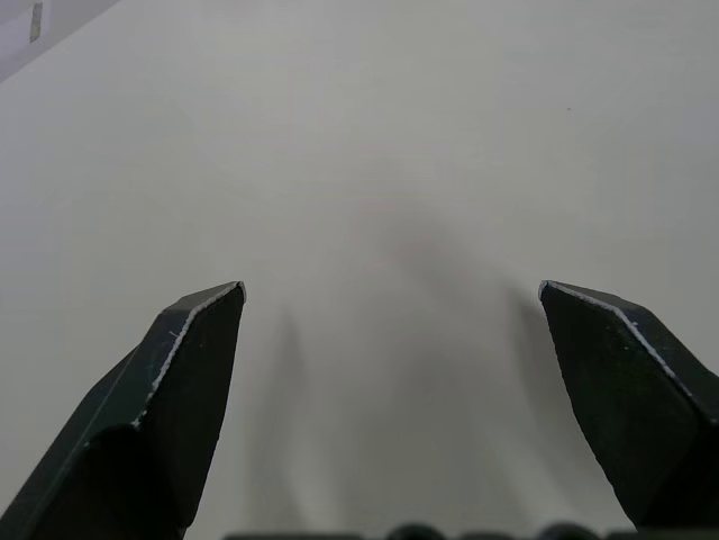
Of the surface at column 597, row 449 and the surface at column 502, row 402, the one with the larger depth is the surface at column 502, row 402.
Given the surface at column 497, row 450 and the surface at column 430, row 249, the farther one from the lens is the surface at column 430, row 249.
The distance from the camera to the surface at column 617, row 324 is 72 mm.
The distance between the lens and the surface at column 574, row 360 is 85 mm.
